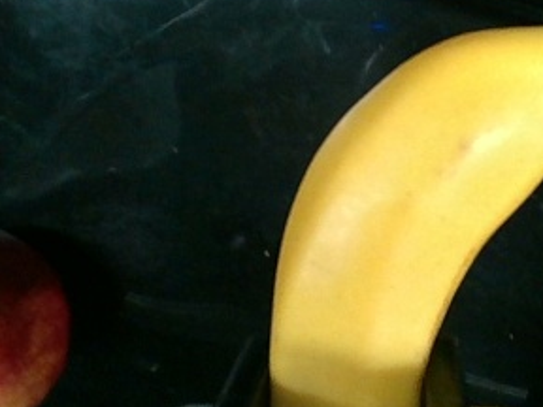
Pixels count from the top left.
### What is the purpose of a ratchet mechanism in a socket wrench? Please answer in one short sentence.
It allows the wrench to turn a fastener in one direction while swinging back freely in the other.

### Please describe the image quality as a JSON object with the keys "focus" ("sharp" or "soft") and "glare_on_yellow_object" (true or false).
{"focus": "soft", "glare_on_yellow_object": true}

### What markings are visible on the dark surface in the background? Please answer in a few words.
Faint pale streaks and specks

### Does the spot at 25,285 appear deeper in the image than the banana at 391,255? Answer yes or no.
yes

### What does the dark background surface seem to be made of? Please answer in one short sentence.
It appears to be a smooth, hard material, although the exact substance cannot be determined from the photo.

### Please compute the straight-line distance between the banana at 391,255 and the spot at 223,221.
15.4 cm

### How far is the spot at 391,279 to the spot at 425,191?
1.7 cm

